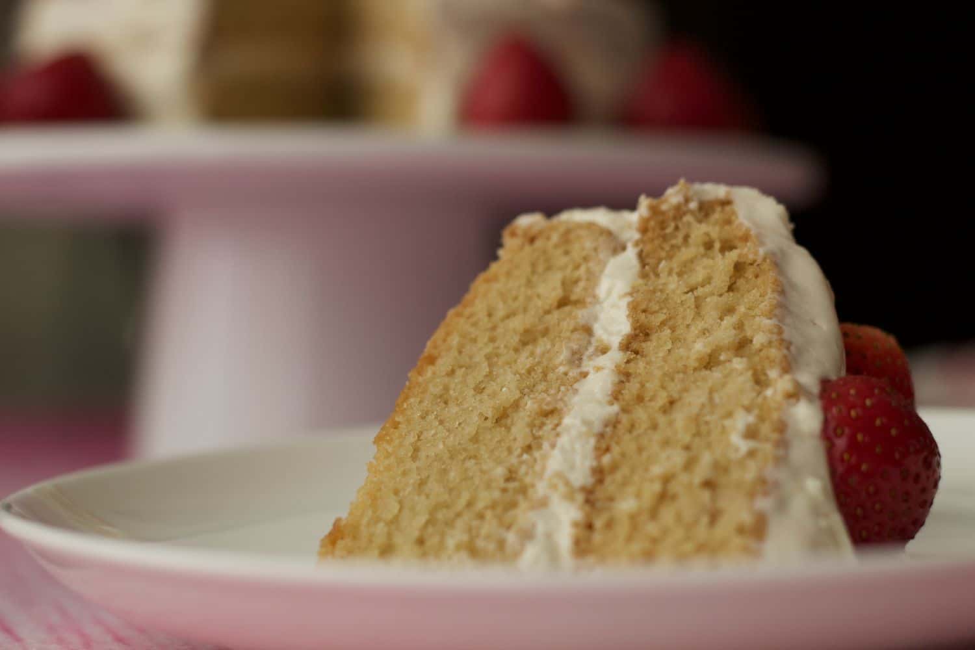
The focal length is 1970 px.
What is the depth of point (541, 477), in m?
0.37
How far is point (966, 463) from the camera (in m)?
0.42
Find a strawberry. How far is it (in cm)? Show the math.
Position in the image: (879, 459)
Endpoints: (855, 377), (902, 543)
Apparent size = √((902 − 855)² + (543 − 377)²) = 173 px
Real size ≈ 3.1 cm
Depth = focal length × real size ÷ apparent size = 1970 × 3.1 ÷ 173 = 35.3 cm
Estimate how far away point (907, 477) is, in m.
0.35
